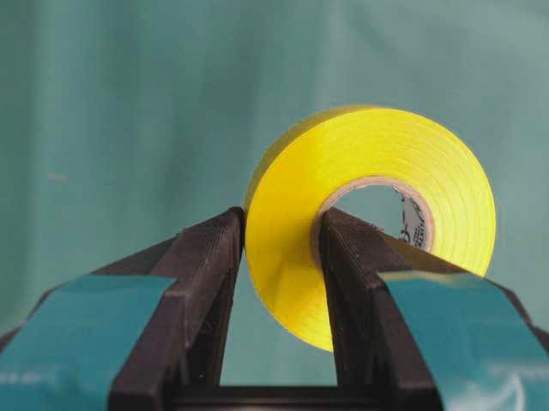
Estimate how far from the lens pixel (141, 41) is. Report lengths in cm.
23.4 cm
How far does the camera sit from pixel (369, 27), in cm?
24.7 cm
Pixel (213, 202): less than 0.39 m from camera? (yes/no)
Yes
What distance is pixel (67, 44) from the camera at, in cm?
23.0 cm
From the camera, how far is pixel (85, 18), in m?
0.229 m
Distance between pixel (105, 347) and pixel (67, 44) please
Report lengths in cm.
18.8 cm
